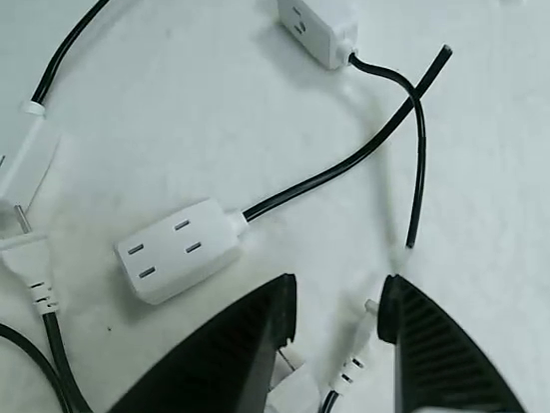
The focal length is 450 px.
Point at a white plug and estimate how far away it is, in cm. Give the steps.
Pixel: (30, 140)
Edges: (29, 102), (29, 205)
Apparent span = 205 − 102 = 103 px
Actual span ≈ 5.1 cm
Depth = focal length × actual span ÷ apparent span = 450 × 5.1 ÷ 103 = 22.3 cm
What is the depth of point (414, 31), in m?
0.251
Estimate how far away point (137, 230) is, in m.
0.217
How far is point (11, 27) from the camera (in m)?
0.257
